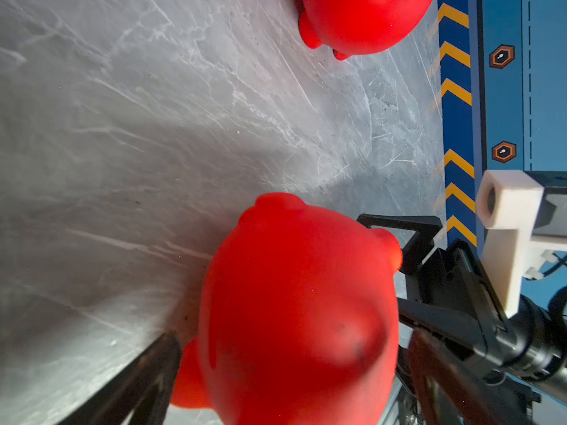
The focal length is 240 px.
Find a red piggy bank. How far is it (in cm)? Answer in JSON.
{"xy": [359, 27], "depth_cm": 17.7}
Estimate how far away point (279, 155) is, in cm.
19.2
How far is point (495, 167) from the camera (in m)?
0.568
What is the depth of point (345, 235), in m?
0.104
